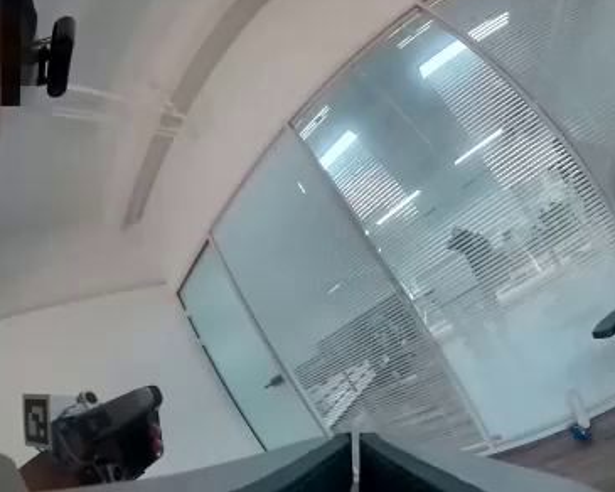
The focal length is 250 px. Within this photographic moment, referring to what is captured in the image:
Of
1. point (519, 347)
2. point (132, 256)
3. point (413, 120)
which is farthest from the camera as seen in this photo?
point (132, 256)

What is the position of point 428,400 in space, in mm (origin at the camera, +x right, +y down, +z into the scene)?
(613, 780, 1046)

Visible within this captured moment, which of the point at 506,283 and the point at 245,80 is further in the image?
the point at 245,80

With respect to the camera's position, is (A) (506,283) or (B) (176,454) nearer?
(A) (506,283)

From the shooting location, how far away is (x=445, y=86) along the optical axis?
1.029m

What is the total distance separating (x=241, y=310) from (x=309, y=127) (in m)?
1.339

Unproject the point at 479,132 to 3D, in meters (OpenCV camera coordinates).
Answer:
(0.710, -0.530, 0.943)

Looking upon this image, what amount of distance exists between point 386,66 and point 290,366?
1880mm

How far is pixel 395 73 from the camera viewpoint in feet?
3.862

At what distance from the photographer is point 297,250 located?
1.547 meters

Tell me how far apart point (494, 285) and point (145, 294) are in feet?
9.344

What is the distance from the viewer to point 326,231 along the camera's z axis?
4.656ft

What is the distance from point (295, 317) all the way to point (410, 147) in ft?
3.805

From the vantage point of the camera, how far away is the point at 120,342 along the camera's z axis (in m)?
1.960

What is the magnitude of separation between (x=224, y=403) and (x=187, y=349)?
0.615m

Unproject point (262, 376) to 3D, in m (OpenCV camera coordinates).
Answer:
(-0.379, 0.985, 1.800)

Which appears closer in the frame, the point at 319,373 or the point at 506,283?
the point at 506,283

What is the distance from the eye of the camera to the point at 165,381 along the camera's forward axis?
193.9cm

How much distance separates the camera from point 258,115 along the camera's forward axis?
1729 mm

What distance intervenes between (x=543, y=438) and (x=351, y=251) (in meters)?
1.397

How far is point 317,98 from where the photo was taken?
57.22 inches

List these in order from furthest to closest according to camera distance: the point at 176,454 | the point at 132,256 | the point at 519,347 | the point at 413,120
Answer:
1. the point at 132,256
2. the point at 176,454
3. the point at 413,120
4. the point at 519,347

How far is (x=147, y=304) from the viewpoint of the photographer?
2318 mm
